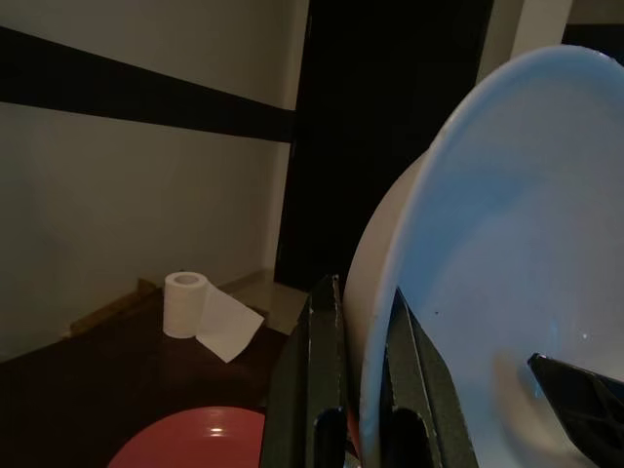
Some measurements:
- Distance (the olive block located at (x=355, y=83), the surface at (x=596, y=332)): not found
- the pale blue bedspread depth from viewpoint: no pale blue bedspread in view
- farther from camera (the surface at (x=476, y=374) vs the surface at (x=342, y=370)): the surface at (x=476, y=374)
